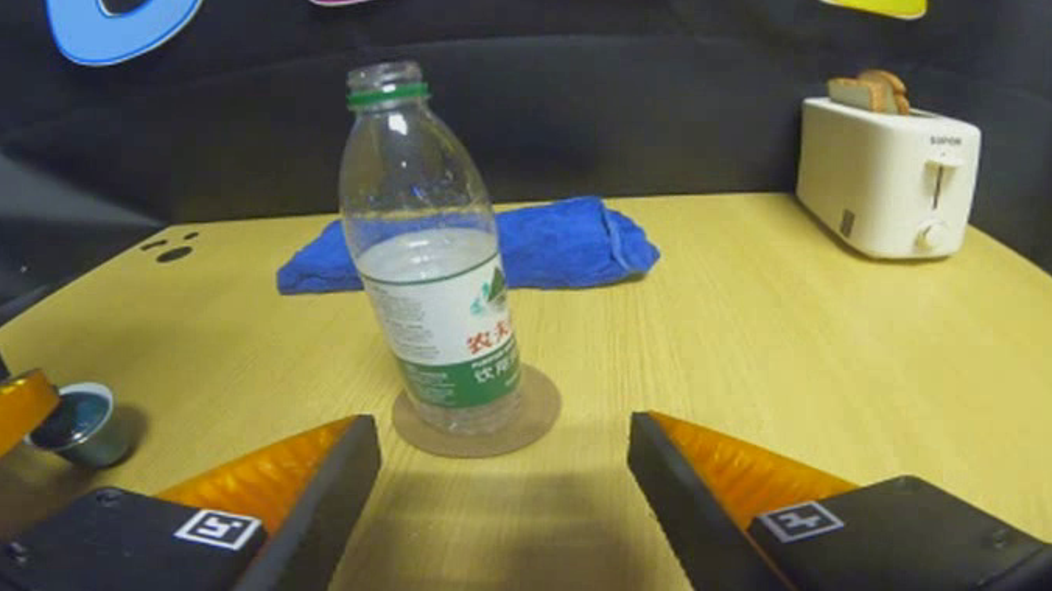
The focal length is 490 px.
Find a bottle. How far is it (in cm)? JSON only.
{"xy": [414, 196], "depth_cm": 19.3}
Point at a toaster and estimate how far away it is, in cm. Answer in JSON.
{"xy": [886, 160], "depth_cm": 32.1}
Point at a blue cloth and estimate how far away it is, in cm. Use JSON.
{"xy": [575, 243], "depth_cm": 44.7}
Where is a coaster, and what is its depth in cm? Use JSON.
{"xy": [518, 433], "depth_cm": 25.7}
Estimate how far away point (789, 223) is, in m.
0.471
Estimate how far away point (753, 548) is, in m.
0.071
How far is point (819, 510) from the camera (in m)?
0.073
